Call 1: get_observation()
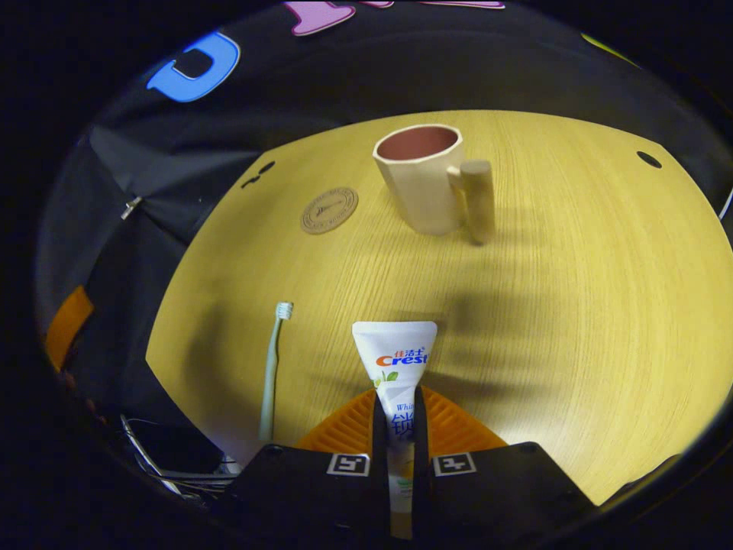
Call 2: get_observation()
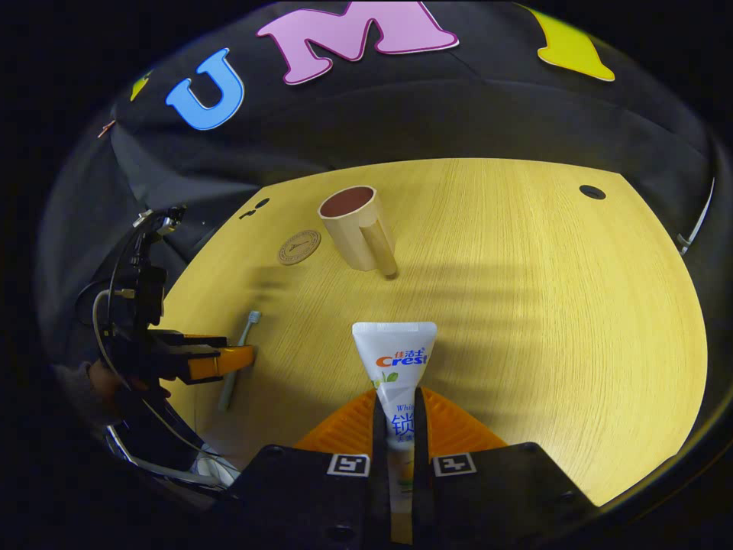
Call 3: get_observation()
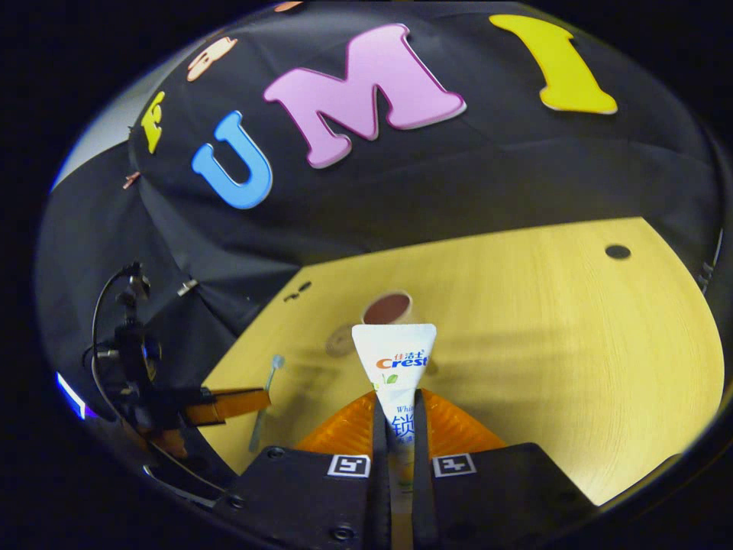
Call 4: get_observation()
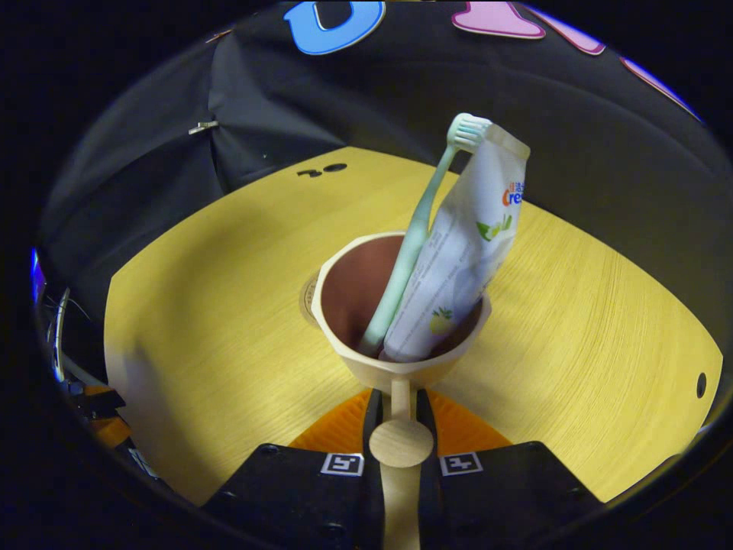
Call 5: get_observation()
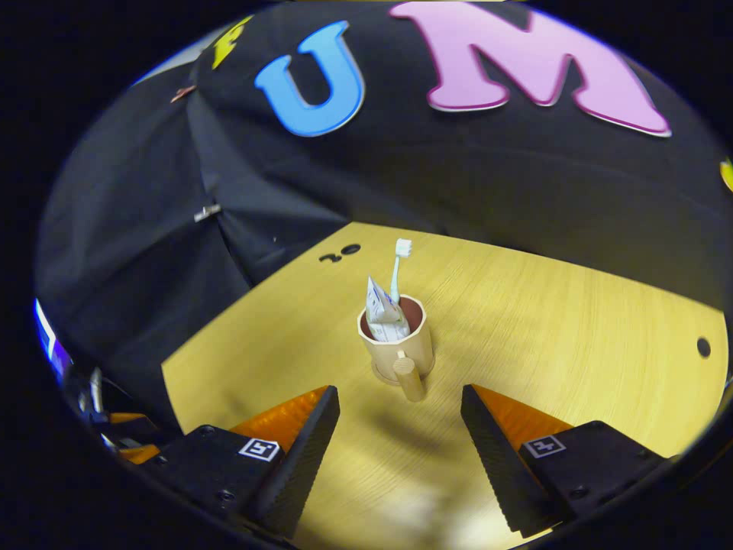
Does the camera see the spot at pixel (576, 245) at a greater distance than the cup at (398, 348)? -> Yes.
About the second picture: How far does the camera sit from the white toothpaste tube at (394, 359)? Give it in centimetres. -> 12.2 centimetres.
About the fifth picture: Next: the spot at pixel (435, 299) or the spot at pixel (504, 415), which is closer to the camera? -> The spot at pixel (504, 415).
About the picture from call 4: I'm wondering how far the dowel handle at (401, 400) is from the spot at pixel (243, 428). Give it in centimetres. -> 16.4 centimetres.
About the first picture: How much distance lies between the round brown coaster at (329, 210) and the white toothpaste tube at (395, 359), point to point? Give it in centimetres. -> 27.3 centimetres.
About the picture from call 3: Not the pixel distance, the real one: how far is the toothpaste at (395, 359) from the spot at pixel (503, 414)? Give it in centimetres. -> 20.1 centimetres.
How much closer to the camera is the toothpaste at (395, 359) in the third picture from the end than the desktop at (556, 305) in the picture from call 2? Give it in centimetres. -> 8.6 centimetres.
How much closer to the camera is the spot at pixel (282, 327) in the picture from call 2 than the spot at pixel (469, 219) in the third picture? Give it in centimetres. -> 19.1 centimetres.
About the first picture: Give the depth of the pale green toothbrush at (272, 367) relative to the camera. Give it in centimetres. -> 23.2 centimetres.
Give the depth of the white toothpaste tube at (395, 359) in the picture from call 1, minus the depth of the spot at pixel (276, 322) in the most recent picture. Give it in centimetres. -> -35.7 centimetres.
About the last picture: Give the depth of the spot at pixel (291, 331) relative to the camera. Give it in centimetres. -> 44.5 centimetres.
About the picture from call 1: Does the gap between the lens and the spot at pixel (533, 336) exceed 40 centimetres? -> No.
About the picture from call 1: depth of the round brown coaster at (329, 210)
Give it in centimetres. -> 33.8 centimetres.
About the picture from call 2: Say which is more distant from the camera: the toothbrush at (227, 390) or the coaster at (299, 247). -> The coaster.
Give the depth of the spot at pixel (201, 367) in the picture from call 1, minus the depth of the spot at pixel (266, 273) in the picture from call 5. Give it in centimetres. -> -71.1 centimetres.
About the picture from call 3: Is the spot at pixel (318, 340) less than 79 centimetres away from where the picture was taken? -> Yes.
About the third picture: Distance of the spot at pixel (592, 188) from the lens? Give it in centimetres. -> 30.9 centimetres.
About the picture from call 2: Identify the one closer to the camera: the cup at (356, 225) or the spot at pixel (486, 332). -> The spot at pixel (486, 332).
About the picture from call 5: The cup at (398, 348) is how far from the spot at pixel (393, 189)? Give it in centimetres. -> 43.1 centimetres.
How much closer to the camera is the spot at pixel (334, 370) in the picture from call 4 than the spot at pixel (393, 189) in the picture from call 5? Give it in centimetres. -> 34.5 centimetres.
